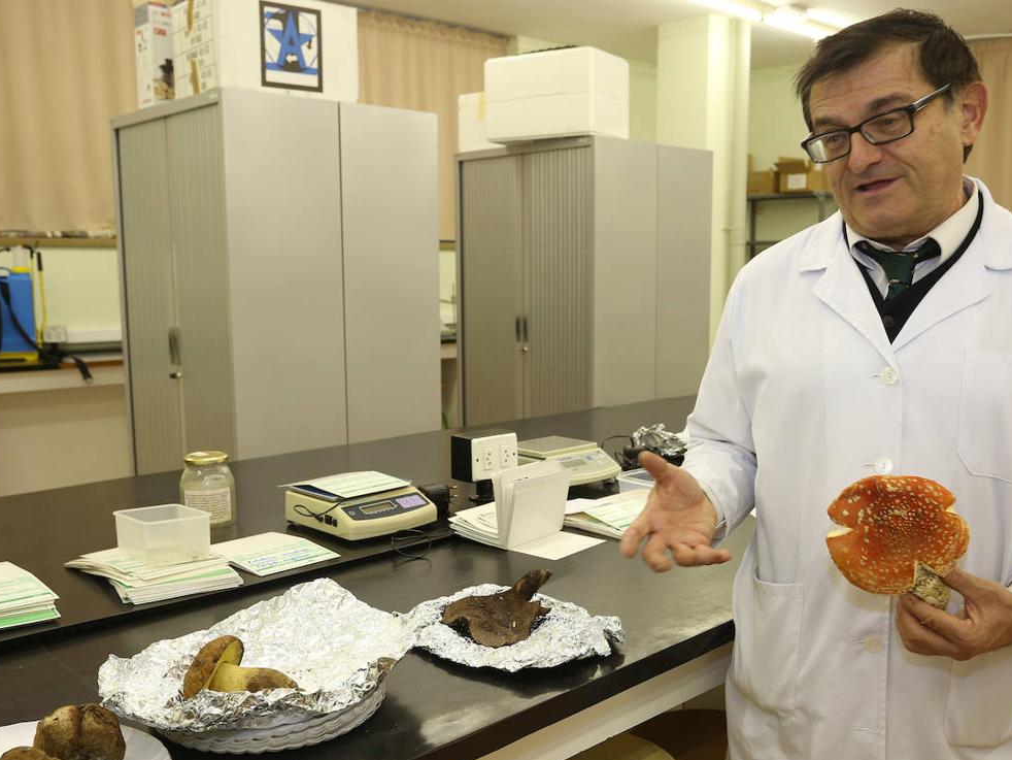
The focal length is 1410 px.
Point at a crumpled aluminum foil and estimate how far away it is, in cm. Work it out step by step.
Pixel: (271, 639)
Edge pixels: (102, 701), (411, 630)
Size in the image = √((411 - 102)² + (701 - 630)²) = 317 px
True size ≈ 30.4 cm
Distance from the camera = focal length · true size / size in the image = 1410 · 30.4 / 317 = 135.2 cm
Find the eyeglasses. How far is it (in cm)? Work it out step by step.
Pixel: (868, 130)
Edge pixels: (809, 154), (949, 88)
Size in the image = √((949 - 809)² + (154 - 88)²) = 155 px
True size ≈ 15.7 cm
Distance from the camera = focal length · true size / size in the image = 1410 · 15.7 / 155 = 142.8 cm
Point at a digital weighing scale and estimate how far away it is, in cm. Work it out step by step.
Pixel: (361, 513)
Edge pixels: (285, 514), (435, 511)
Size in the image = √((435 - 285)² + (514 - 511)²) = 150 px
True size ≈ 20.1 cm
Distance from the camera = focal length · true size / size in the image = 1410 · 20.1 / 150 = 188.9 cm
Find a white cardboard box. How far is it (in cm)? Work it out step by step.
Pixel: (557, 94)
Edge pixels: (487, 98), (628, 91)
Size in the image = √((628 - 487)² + (98 - 91)²) = 141 px
True size ≈ 38.4 cm
Distance from the camera = focal length · true size / size in the image = 1410 · 38.4 / 141 = 384.0 cm
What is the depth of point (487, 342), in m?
4.199
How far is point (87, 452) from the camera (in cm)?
430.1
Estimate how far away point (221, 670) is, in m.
1.275
